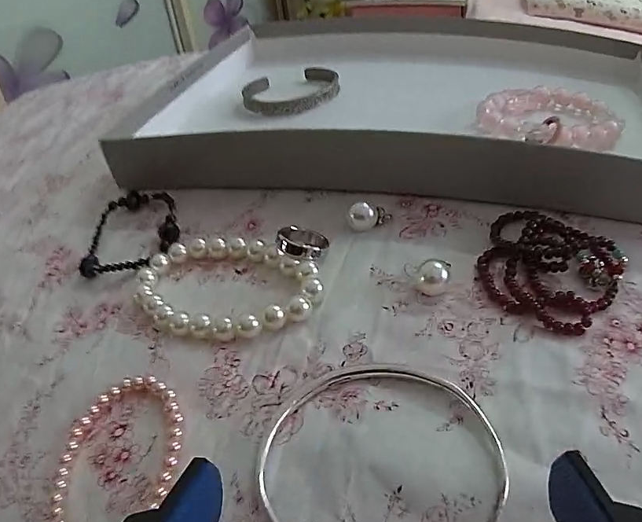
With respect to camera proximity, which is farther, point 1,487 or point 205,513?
point 1,487

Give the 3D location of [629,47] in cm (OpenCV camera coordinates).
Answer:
(22.6, -17.6, 29.3)

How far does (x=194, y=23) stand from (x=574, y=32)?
5.027 feet

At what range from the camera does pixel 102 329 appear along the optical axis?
0.619ft

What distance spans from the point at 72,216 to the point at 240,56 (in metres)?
0.201

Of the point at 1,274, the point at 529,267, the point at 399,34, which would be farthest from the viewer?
the point at 399,34

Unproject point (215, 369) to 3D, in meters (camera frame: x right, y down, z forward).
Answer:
(-0.037, 0.037, 0.164)

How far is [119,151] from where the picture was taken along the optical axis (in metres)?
0.249

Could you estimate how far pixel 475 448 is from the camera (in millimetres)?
126

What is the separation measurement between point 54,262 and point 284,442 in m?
0.173

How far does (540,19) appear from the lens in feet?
4.612

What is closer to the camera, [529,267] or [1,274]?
[529,267]

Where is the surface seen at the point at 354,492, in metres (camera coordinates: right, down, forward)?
(0.008, 0.063, 0.123)

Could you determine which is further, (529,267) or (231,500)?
(529,267)

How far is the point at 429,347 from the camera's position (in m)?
0.156

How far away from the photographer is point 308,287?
17.7 cm

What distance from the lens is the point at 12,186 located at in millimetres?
327

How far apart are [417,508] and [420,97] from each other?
0.831 feet

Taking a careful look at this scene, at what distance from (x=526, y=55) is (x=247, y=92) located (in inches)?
8.23

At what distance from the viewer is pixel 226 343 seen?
17.2cm

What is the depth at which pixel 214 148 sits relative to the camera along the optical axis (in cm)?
22.9

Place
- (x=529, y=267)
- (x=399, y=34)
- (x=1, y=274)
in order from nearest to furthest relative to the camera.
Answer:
(x=529, y=267), (x=1, y=274), (x=399, y=34)

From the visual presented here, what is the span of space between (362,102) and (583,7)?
5.197ft
